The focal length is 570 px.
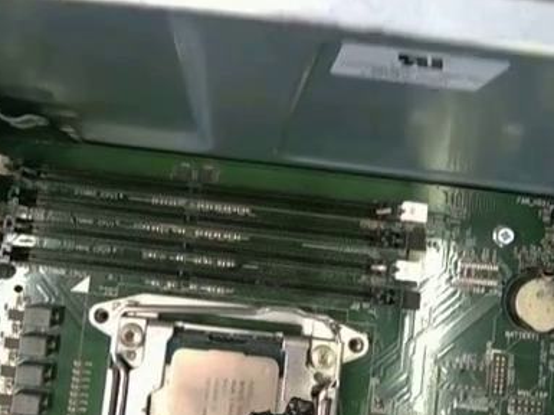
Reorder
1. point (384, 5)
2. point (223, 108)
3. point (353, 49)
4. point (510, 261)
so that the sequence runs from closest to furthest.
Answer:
point (384, 5) < point (353, 49) < point (223, 108) < point (510, 261)

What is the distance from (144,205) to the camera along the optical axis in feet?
0.692

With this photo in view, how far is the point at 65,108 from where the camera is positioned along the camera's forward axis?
179 millimetres

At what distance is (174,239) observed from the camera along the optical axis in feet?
0.686

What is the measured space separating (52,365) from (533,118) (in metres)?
0.176

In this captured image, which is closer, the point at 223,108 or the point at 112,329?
the point at 223,108

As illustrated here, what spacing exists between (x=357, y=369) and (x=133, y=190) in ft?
0.351

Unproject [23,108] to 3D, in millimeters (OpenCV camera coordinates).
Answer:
(-84, -33, 184)

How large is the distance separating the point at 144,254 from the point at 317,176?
0.071m

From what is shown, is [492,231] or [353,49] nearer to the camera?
[353,49]

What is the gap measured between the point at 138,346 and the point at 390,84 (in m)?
0.134

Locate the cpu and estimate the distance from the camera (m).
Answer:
[210,399], 0.200 m

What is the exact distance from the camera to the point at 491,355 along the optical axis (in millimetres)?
218

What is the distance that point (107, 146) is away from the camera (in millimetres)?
214

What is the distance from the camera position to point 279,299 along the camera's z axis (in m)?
0.212

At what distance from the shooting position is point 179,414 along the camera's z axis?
7.84 inches

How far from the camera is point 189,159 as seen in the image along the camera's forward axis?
215mm

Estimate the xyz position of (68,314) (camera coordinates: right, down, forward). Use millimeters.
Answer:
(-77, 40, 206)
